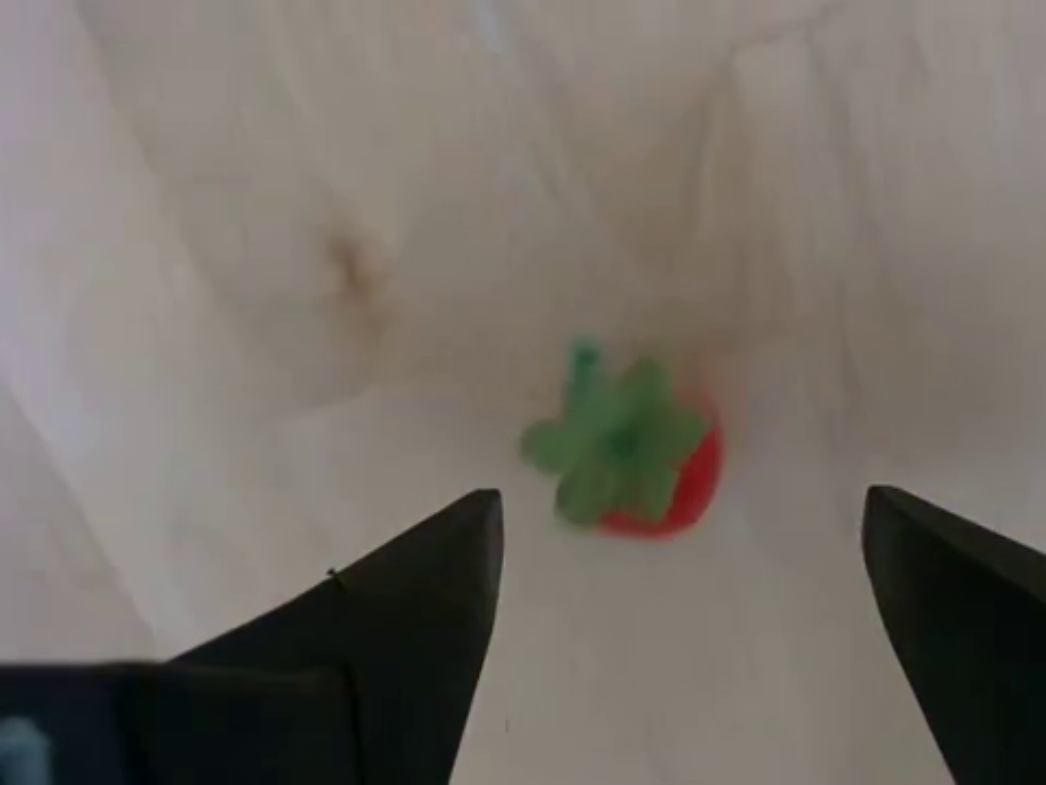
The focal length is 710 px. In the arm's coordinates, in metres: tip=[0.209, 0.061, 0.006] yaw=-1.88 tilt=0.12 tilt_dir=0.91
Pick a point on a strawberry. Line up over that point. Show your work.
Strawberry: pixel (637, 454)
Going straight down, the gripper lands at: (683, 477)
Error right in the image ≈ -0.008 m
Error up in the image ≈ 0.004 m
Image right, in the arm's axes = (cos(yaw), sin(yaw)) = (cos(-1.88), sin(-1.88)) = (-0.304, -0.953)
Image up, in the arm's axes = (-sin(yaw), cos(yaw)) = (0.953, -0.304)
Move = error right × image right + error up × image up = -0.008 × (-0.304, -0.953) + 0.004 × (0.953, -0.304) = (0.006, 0.006) m
Target = tip + move = (0.209, 0.061) + (0.006, 0.006) = (0.215, 0.067) m
Length of the move = √(0.006² + 0.006²) = 0.008 m
Lined up before the move (within 0.02 m)? 0.008 < 0.02, so yes
